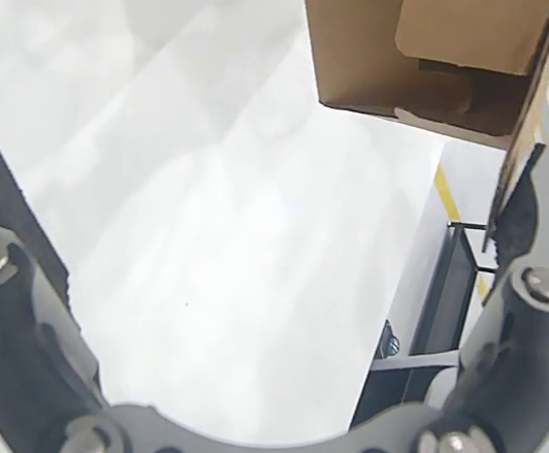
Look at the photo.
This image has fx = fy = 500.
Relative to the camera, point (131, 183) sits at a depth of 9.1 in.
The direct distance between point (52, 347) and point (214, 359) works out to 8.9 in.
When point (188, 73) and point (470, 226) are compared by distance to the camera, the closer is point (188, 73).
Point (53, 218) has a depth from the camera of 8.0 in.
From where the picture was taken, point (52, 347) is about 3.1 in away.
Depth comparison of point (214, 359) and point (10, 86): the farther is point (214, 359).
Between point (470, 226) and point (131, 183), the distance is 94.6 in.
